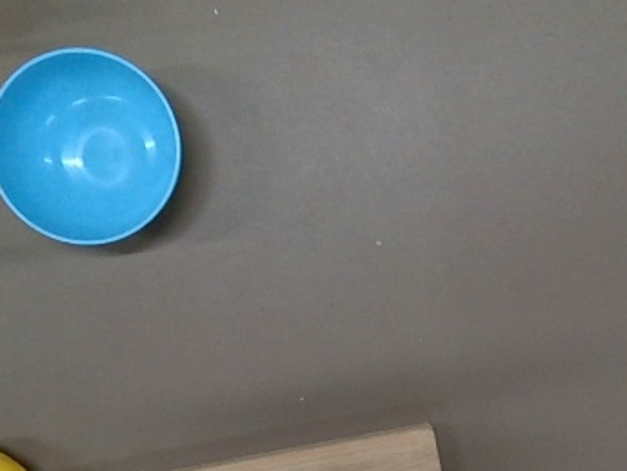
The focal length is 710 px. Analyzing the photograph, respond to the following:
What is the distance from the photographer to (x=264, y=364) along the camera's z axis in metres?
0.566

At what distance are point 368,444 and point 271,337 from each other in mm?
115

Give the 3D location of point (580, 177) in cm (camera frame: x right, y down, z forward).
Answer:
(21.2, -4.6, 54.7)

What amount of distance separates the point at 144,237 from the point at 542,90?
0.332m

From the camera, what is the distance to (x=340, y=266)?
22.10 inches

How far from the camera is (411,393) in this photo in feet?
1.830

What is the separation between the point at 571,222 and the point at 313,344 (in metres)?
0.228

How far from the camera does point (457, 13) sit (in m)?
0.554

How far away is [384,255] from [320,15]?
189 millimetres

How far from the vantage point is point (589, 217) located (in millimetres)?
547

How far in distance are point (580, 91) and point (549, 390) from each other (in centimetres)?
23.8

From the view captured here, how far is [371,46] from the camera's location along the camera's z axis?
1.833 ft

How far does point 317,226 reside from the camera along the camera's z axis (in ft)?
1.846

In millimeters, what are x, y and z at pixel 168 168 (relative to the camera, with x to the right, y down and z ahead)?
(-106, -48, 546)

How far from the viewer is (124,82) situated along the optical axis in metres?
0.538

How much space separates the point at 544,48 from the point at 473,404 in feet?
0.941

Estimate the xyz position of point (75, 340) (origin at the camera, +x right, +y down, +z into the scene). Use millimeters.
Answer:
(-189, 85, 577)

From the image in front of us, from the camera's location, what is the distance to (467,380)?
21.82 inches
